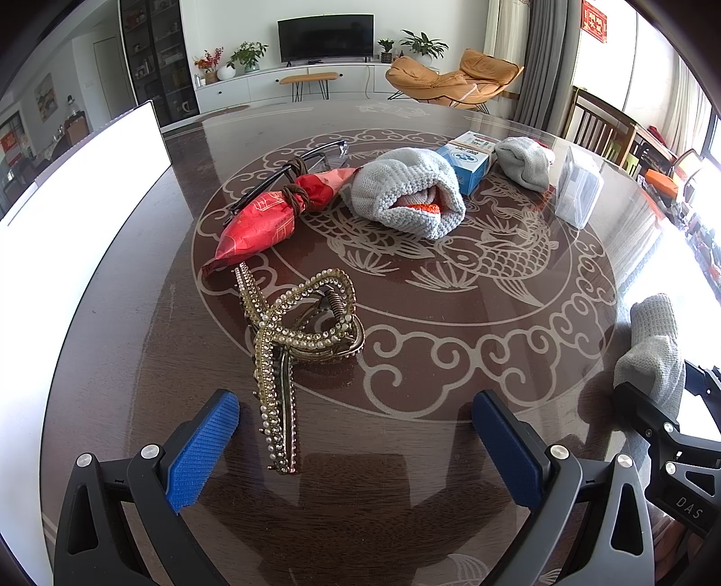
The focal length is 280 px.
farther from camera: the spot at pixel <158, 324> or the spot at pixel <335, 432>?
the spot at pixel <158, 324>
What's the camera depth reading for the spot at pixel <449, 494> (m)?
around 0.091m
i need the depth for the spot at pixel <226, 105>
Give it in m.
around 2.001m
